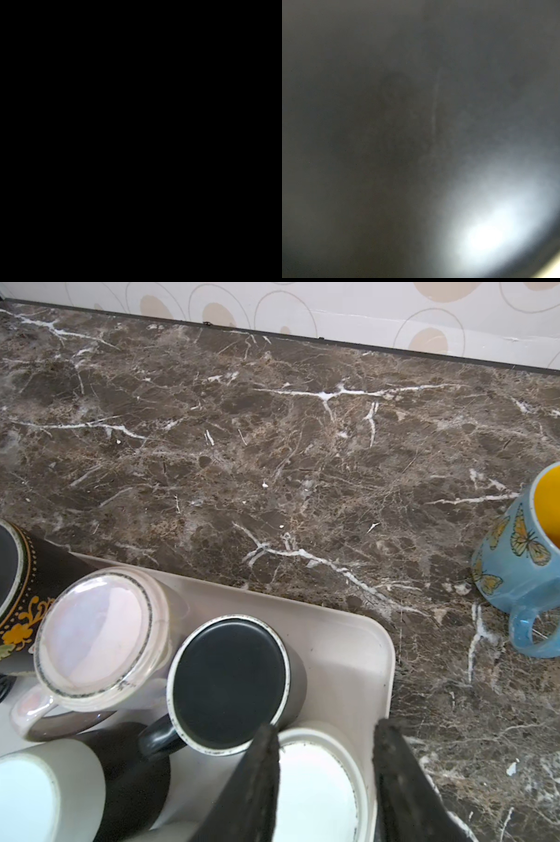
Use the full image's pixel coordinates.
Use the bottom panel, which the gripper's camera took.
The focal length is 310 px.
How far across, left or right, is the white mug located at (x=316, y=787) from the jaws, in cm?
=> left 0.5 centimeters
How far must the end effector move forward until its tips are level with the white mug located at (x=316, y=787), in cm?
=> 5.0 centimeters
